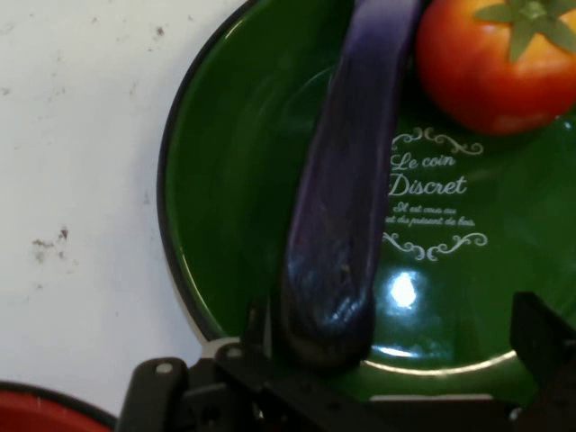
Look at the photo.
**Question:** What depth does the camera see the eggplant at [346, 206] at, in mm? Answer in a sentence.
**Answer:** From the lens, the eggplant at [346, 206] is about 213 millimetres away.

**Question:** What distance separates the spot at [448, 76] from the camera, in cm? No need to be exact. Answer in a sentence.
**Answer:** The z-distance from the camera to the spot at [448, 76] is 22 centimetres.

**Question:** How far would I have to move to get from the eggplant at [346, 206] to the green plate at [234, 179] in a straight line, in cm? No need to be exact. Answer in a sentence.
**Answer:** The vector from the eggplant at [346, 206] to the green plate at [234, 179] has a length of 6 centimetres.

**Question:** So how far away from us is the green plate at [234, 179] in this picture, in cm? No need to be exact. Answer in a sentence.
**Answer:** From where the picture was taken, the green plate at [234, 179] is about 25 centimetres away.

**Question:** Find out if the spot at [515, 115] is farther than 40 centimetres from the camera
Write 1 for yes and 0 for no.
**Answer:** 0

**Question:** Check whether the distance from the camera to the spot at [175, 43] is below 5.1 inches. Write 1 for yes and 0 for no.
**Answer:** 0

